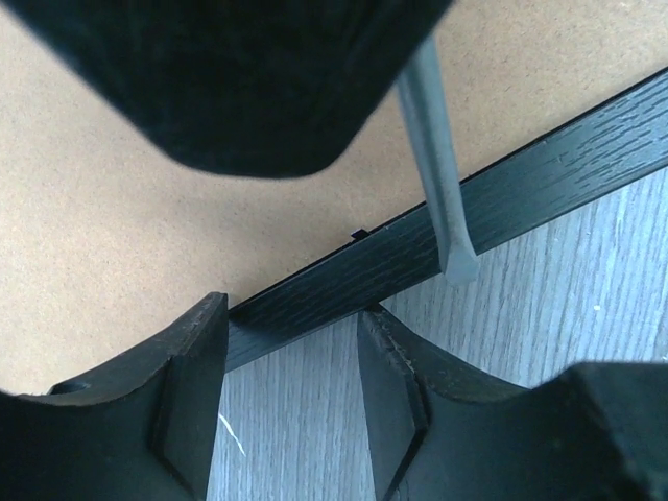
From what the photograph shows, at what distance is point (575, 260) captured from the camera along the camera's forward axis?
13.3 cm

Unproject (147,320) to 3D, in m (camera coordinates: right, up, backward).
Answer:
(-0.073, -0.028, -0.171)

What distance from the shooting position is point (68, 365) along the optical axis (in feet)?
0.628

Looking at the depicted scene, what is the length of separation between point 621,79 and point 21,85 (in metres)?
0.201

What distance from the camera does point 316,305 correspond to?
15.1cm

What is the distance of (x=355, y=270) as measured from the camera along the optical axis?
14.4 cm

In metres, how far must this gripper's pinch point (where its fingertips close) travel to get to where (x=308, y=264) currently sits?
0.016

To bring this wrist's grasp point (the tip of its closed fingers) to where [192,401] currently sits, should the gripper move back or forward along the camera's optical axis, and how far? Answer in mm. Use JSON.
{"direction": "back", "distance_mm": 55}

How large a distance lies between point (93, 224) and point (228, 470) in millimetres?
120

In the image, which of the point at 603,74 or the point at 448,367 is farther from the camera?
the point at 603,74

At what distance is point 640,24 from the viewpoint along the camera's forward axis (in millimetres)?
112

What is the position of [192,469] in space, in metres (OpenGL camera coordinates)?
(-0.030, -0.046, -0.093)

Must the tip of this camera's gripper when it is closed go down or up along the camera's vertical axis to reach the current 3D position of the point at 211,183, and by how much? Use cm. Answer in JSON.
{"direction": "up", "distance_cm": 4.1}

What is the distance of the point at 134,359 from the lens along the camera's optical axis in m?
0.088

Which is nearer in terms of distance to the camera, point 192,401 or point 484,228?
point 192,401

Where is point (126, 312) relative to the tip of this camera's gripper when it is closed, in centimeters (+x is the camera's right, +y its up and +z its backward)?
(-6.9, -0.6, -2.5)

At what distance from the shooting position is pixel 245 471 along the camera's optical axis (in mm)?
192

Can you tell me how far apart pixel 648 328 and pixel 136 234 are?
166 millimetres

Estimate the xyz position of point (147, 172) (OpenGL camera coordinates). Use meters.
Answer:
(-0.066, 0.028, -0.156)

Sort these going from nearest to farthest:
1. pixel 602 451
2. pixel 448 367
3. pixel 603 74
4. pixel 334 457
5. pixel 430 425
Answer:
pixel 602 451, pixel 430 425, pixel 448 367, pixel 603 74, pixel 334 457

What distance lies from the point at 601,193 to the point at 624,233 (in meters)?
0.014

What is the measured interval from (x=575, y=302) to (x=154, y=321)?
0.144 meters

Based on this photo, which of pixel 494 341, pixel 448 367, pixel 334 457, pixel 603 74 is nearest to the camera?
pixel 448 367

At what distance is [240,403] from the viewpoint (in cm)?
18.5

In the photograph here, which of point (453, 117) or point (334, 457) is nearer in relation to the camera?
point (453, 117)

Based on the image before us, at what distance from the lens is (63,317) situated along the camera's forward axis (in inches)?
7.32

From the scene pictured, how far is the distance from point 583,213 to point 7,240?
0.726 ft
